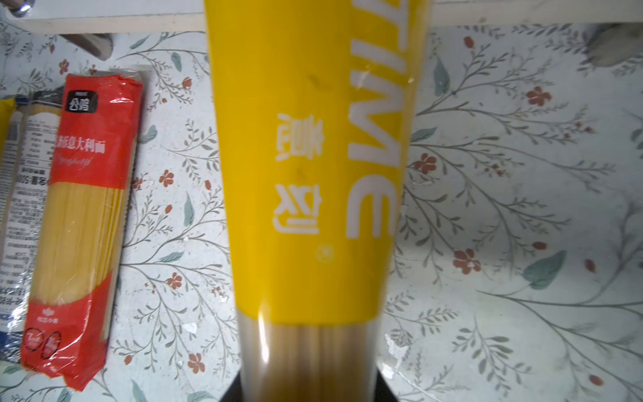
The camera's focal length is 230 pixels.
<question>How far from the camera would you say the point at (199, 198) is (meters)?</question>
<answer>~0.221 meters.</answer>
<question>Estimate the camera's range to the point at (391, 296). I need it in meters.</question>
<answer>~0.181 meters.</answer>
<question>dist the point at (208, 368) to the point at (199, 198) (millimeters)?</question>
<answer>~149 millimeters.</answer>
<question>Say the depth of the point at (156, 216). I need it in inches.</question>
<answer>~9.1 inches.</answer>
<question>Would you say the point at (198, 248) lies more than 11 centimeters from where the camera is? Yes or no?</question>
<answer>Yes.</answer>
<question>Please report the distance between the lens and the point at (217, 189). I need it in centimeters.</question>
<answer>~21.8 centimeters.</answer>
